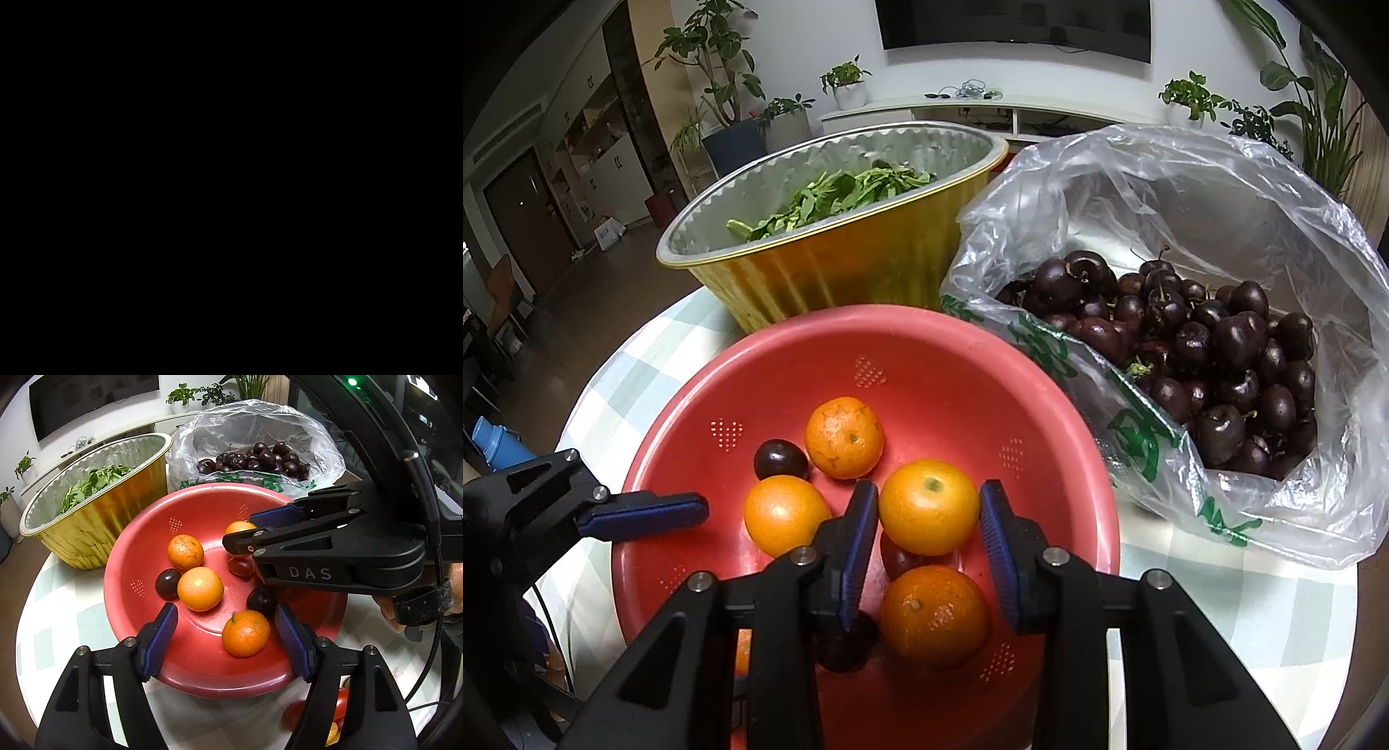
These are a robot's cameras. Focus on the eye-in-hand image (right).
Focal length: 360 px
The red colander bowl at (926, 347) has a depth from the camera of 14.7 centimeters.
Of the two, point (830, 194) and point (1067, 445), the farther is point (830, 194).
A string stretched from the red colander bowl at (926, 347) to point (742, 147) would measure 226.5 centimeters.
The estimated distance from point (1067, 445) to point (973, 184) is 12.9 centimeters.
The camera is separated from point (828, 438) by 15.1 centimeters.
